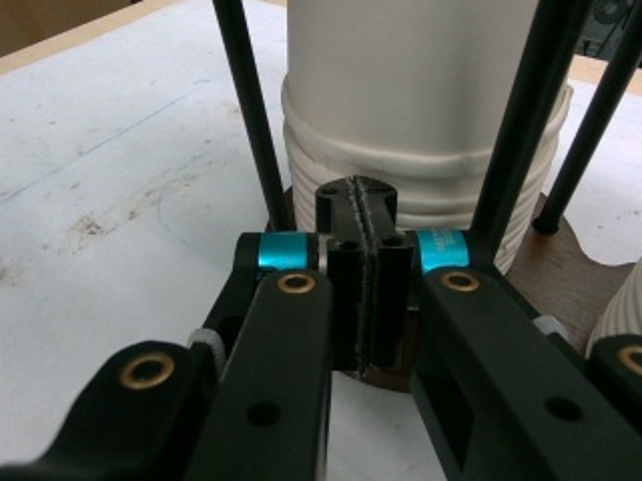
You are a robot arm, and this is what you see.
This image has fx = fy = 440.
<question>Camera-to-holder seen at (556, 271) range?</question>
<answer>146 millimetres.</answer>
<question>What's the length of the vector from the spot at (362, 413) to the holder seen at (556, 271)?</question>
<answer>Best guess: 81 millimetres.</answer>
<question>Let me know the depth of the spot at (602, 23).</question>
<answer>Its depth is about 1234 millimetres.</answer>
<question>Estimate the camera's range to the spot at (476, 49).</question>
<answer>Somewhere near 77 millimetres.</answer>
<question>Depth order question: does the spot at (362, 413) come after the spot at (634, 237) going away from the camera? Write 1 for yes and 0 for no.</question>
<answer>0</answer>
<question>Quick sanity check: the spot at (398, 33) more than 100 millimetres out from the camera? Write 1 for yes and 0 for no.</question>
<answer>0</answer>
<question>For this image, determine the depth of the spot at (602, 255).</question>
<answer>About 155 millimetres from the camera.</answer>
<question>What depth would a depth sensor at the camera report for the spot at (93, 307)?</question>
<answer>Looks like 153 millimetres.</answer>
